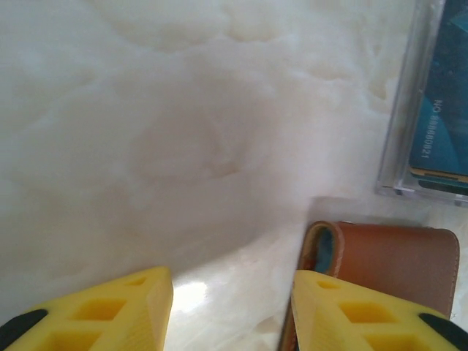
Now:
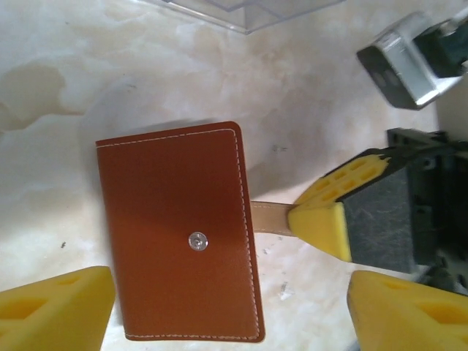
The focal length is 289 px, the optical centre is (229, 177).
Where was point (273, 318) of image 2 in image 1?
out of view
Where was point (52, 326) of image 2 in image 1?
on the gripper
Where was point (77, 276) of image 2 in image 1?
on the gripper
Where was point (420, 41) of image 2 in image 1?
moved
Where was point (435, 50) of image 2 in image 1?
moved
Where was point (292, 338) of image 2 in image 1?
out of view
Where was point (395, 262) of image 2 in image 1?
out of view
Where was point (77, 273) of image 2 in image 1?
on the gripper
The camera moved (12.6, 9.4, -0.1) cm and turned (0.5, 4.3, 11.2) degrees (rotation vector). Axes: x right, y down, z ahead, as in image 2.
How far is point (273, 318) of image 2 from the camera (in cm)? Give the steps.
Same point in image 1: out of view, so can't triangulate
Depth ≈ 22.6 cm
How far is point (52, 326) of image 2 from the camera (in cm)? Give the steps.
Same point in image 1: it moves with the camera, so can't triangulate
Depth ≈ 6.3 cm
